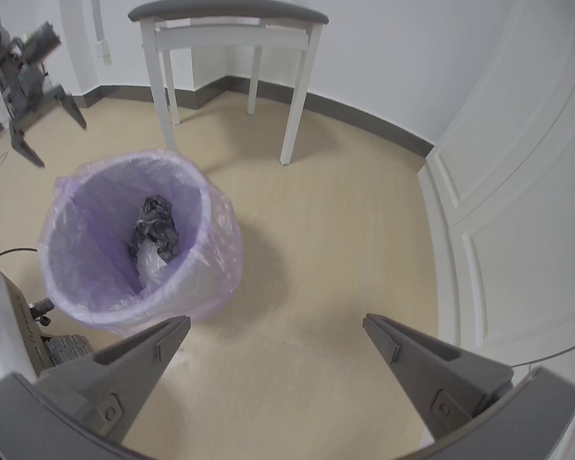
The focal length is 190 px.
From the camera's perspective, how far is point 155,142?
57.0 cm

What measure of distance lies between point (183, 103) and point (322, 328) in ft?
3.350

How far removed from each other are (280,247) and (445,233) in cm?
52.1

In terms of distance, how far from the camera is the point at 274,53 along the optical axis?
2.240 feet

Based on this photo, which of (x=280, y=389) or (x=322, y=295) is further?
(x=322, y=295)

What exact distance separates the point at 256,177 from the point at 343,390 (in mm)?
583

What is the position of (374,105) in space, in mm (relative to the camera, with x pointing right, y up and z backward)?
(430, 593, -771)

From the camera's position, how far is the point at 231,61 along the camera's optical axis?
739 mm

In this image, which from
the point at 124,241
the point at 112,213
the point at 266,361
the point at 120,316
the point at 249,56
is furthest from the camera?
the point at 249,56

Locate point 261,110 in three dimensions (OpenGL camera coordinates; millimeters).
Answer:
(-116, 563, -798)

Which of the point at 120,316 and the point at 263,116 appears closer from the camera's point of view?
the point at 120,316

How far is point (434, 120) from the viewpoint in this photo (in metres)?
0.711

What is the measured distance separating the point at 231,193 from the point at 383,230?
18.07 inches

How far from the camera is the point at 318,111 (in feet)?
2.859

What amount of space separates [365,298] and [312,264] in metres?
0.154

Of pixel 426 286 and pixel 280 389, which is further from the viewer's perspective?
pixel 426 286

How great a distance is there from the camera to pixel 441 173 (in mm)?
577

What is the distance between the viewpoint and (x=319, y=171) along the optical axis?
629 millimetres

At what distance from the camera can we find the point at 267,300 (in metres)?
0.384

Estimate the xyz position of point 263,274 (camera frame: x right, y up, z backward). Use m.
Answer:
(-0.052, -0.098, -0.412)

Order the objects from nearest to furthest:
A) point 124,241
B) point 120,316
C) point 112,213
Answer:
point 120,316 → point 112,213 → point 124,241

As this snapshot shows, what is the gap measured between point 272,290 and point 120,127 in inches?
37.05

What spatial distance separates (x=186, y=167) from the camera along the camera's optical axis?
0.700 feet
